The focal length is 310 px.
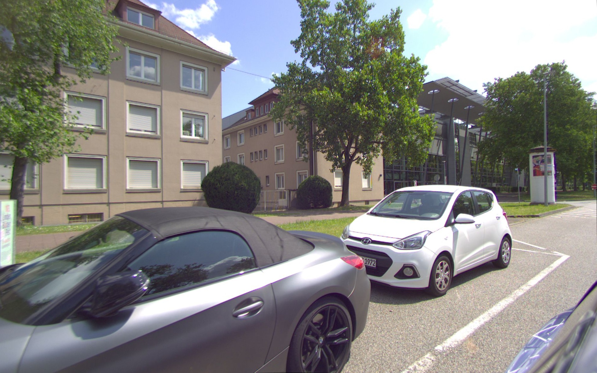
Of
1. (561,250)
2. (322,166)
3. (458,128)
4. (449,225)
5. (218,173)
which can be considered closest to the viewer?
(449,225)

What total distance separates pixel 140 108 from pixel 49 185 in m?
7.01

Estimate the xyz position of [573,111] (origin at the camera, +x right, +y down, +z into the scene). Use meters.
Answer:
(35.94, -8.94, 39.82)

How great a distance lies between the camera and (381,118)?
63.6ft

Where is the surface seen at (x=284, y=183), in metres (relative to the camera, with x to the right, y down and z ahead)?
(-1.05, 0.10, 33.38)

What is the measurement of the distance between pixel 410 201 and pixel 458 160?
75882mm

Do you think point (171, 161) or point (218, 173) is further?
point (171, 161)

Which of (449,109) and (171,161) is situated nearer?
(171,161)

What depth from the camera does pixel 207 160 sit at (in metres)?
24.0

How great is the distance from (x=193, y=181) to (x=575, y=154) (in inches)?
1780

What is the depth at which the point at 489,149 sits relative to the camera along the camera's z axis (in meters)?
47.8

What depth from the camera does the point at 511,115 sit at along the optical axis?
139ft

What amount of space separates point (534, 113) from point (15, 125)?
52.0 meters

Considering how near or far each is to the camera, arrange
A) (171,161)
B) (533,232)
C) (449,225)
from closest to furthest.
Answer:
(449,225) < (533,232) < (171,161)

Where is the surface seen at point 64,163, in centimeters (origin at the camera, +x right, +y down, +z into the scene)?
(-1349, -110, 1812)

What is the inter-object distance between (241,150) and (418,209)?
3538 cm

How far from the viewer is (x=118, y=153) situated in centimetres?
1993

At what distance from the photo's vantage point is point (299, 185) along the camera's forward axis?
87.9 ft

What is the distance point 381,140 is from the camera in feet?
87.1

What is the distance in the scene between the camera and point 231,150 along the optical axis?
42.2 metres

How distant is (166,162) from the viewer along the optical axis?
21.9m

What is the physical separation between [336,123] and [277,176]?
15535 mm

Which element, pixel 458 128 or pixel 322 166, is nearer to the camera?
pixel 322 166
